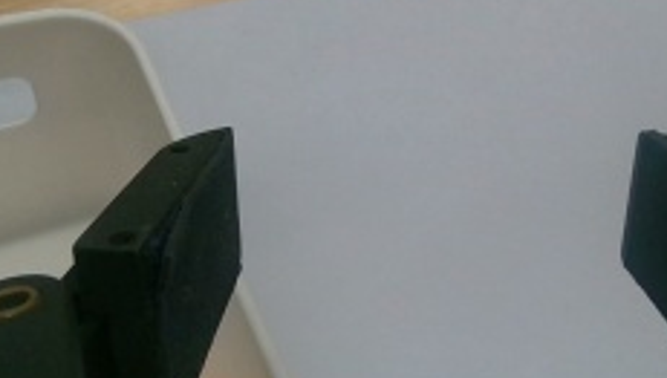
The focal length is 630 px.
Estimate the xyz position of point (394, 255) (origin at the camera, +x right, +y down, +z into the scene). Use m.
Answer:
(0.027, 0.029, 0.272)

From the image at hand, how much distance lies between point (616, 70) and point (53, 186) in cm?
30.5

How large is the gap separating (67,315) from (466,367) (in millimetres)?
212

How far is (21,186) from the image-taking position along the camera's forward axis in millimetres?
224

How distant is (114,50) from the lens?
0.601 ft

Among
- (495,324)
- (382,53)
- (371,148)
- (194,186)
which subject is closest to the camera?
(194,186)

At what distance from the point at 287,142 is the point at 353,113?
3.8cm

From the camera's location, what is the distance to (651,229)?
0.313 ft

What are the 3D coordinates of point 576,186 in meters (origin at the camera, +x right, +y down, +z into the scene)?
(0.123, -0.002, 0.310)

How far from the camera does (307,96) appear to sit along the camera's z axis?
30.6 cm

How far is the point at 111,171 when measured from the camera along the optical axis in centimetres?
23.7

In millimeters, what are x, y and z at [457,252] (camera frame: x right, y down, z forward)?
(56, 28, 279)

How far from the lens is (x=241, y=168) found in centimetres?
28.1

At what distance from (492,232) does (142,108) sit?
0.556 feet

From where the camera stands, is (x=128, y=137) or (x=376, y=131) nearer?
(x=128, y=137)

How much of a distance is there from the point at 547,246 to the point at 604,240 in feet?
0.107

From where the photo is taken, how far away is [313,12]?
0.333 m

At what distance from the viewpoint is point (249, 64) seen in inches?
12.17

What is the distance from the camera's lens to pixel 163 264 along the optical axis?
0.072 metres

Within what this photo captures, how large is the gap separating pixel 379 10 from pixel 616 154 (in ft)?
0.493

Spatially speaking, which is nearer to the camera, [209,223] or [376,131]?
[209,223]

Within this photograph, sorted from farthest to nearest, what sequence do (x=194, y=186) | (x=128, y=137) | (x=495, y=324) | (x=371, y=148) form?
(x=371, y=148)
(x=495, y=324)
(x=128, y=137)
(x=194, y=186)

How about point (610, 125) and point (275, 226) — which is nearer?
point (275, 226)
